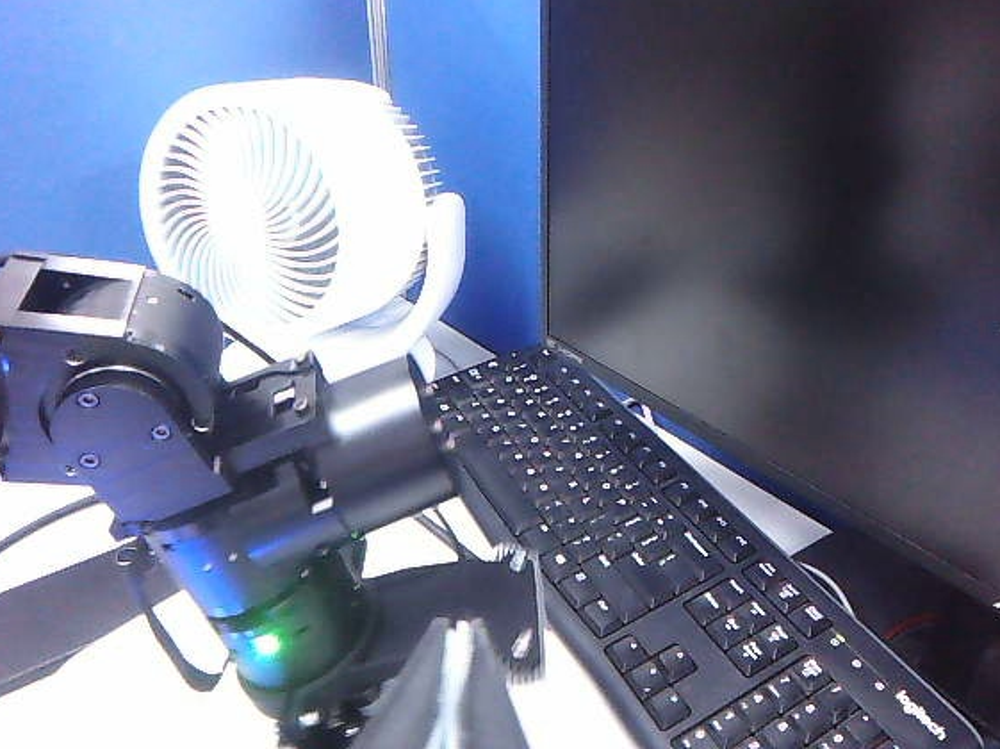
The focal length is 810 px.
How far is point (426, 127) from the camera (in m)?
0.80
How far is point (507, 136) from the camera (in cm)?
71.5
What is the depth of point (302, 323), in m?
0.59
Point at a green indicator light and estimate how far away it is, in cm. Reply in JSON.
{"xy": [266, 646], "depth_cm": 30.7}
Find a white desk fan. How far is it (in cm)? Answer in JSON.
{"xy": [291, 197], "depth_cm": 58.9}
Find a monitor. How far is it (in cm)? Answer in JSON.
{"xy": [817, 150], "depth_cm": 34.7}
